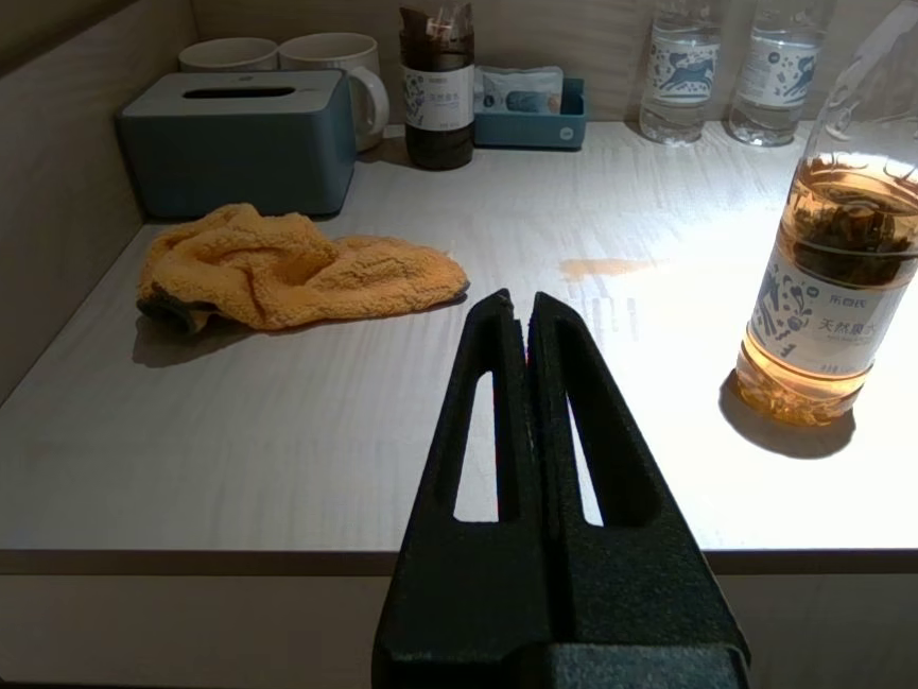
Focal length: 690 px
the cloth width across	3 inches
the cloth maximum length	8 inches
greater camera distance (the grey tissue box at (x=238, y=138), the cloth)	The grey tissue box
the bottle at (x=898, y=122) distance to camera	11 inches
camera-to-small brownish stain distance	20 inches
